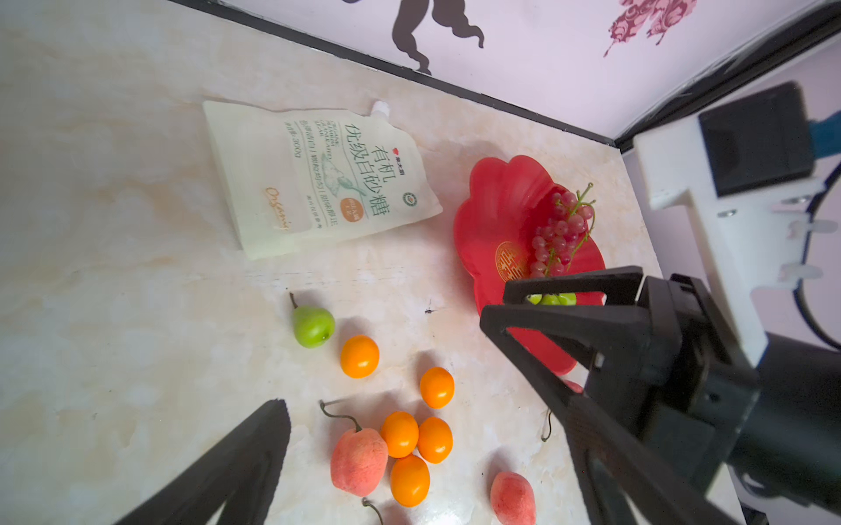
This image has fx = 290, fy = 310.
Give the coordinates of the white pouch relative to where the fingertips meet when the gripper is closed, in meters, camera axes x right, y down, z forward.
-0.100, -0.121, 0.196

